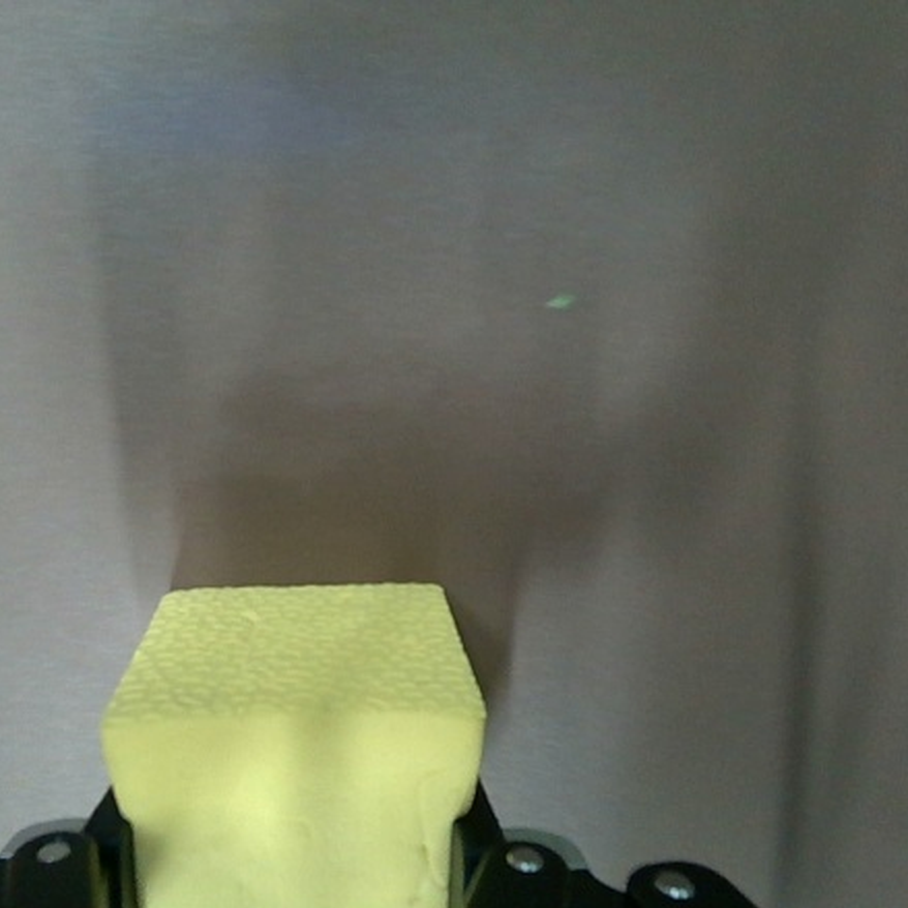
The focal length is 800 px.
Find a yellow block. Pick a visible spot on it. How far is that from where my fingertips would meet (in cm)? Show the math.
Where the fingertips would meet: pixel (303, 808), depth ≈ 16.4 cm
Yellow block: pixel (294, 729), depth ≈ 11.9 cm
Ahead = object depth - fingertip depth = 11.9 - 16.4 = -4.5 cm
Right of the fingertips ≈ 0.2 cm
Down from the fingertips ≈ -2.9 cm
Distance = sqrt(ahead^2 + right^2 + down^2) = sqrt((-4.5)^2 + 0.2^2 + (-2.9)^2) = 5.4 cm
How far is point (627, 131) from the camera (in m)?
0.151
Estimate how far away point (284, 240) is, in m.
0.155
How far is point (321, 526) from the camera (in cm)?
17.0
